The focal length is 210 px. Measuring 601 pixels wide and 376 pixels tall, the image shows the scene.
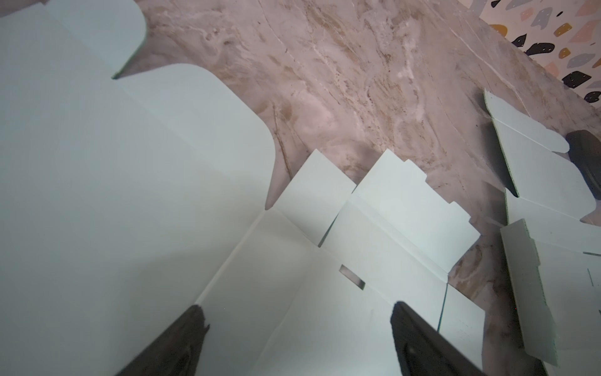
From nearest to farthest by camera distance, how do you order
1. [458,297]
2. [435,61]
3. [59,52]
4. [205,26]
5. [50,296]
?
[50,296], [59,52], [205,26], [458,297], [435,61]

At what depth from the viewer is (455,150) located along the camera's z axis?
0.22 meters

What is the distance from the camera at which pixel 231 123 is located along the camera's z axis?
0.424 feet

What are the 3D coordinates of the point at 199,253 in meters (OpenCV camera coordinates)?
(-0.049, 0.026, 0.107)

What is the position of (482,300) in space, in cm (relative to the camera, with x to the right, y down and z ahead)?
(16.0, 8.2, 18.1)

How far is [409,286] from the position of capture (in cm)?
14.8

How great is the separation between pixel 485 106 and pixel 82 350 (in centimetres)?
41.3

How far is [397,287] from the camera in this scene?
0.474ft

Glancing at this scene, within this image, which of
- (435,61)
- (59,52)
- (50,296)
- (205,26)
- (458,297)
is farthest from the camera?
(435,61)

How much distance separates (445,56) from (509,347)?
11.60 inches

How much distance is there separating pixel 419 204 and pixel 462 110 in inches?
6.44

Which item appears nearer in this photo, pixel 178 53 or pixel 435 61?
pixel 178 53

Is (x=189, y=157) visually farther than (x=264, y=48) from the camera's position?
No

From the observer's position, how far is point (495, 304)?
0.610ft

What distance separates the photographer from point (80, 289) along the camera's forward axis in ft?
0.29

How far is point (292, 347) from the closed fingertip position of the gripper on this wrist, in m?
0.03

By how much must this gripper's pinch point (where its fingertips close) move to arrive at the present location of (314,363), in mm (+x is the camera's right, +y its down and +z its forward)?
(11, 33, 20)

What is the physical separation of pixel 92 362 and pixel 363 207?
0.509ft

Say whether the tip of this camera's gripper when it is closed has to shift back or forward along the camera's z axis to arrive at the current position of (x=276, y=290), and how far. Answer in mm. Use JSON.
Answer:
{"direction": "forward", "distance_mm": 22}

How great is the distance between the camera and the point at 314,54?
174 millimetres

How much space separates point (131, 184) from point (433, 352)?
5.46 inches

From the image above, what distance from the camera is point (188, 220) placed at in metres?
0.11

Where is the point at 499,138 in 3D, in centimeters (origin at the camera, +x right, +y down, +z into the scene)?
(23.3, -6.4, 24.2)

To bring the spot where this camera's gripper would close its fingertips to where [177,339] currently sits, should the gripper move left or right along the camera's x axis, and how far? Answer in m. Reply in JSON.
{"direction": "left", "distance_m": 0.042}

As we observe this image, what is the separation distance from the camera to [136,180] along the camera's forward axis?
0.10 metres

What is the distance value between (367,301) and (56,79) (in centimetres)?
20.0

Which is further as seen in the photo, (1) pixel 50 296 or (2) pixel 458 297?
(2) pixel 458 297
